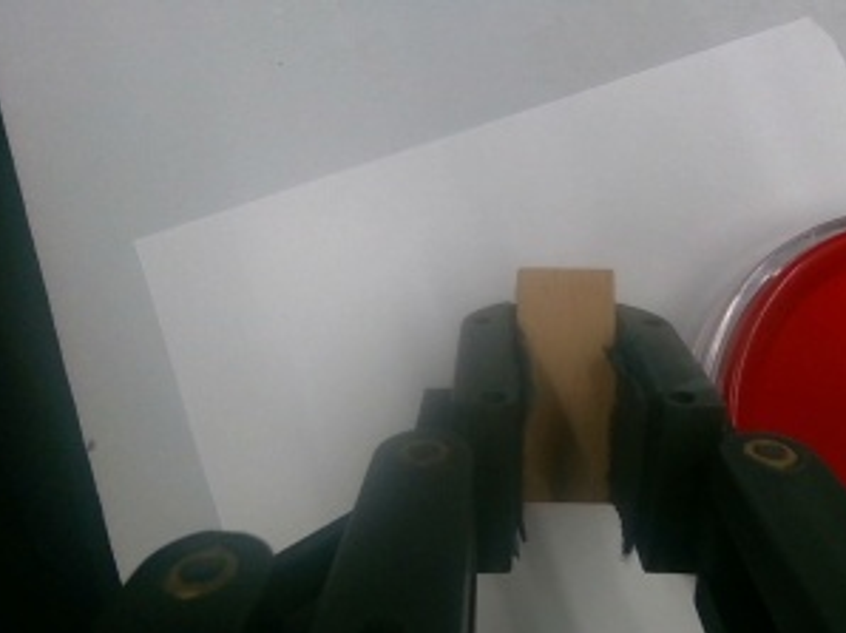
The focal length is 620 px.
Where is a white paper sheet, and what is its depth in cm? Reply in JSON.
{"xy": [651, 177], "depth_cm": 12.2}
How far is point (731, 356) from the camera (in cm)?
10.2
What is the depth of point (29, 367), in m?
0.11
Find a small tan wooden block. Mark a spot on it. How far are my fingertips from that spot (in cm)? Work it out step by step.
Where the fingertips would meet: pixel (558, 376), depth ~ 11.2 cm
Small tan wooden block: pixel (563, 296), depth ~ 9.3 cm
Ahead = object depth - fingertip depth = 9.3 - 11.2 = -1.9 cm
Right of the fingertips ~ -0.1 cm
Down from the fingertips ~ -1.3 cm
Distance = sqrt(ahead**2 + right**2 + down**2) = sqrt((-1.9)**2 + (-0.1)**2 + (-1.3)**2) = 2.3 cm
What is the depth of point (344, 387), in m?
0.11
